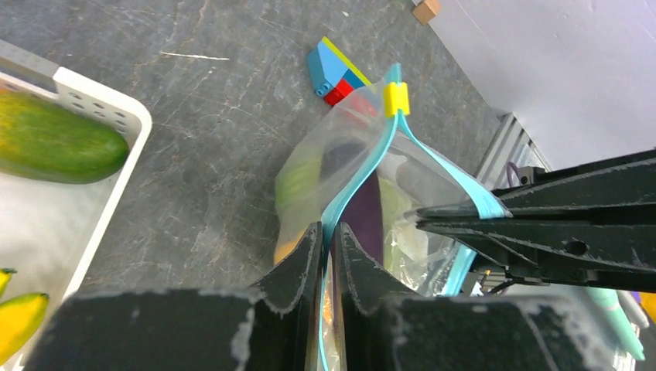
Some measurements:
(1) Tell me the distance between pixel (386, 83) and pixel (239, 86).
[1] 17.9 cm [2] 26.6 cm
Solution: [2] 26.6 cm
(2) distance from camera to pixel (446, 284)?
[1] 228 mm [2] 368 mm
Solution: [1] 228 mm
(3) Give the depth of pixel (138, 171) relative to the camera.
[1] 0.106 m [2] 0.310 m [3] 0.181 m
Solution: [2] 0.310 m
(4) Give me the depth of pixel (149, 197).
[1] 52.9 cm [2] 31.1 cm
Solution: [2] 31.1 cm
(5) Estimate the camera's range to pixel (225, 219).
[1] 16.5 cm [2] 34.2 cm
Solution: [2] 34.2 cm
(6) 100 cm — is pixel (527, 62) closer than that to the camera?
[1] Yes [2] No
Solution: [1] Yes
